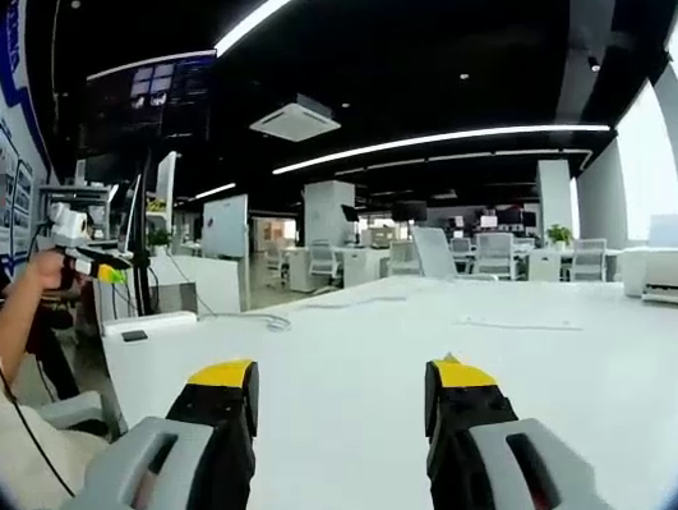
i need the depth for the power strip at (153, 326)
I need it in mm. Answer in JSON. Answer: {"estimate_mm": 446}
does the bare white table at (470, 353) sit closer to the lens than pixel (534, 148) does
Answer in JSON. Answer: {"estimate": true}
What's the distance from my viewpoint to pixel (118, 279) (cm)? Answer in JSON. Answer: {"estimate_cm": 34.9}
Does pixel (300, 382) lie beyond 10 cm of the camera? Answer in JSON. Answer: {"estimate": true}
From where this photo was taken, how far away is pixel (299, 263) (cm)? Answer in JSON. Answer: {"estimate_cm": 450.5}
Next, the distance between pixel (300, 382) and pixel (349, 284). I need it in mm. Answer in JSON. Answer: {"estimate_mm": 3668}
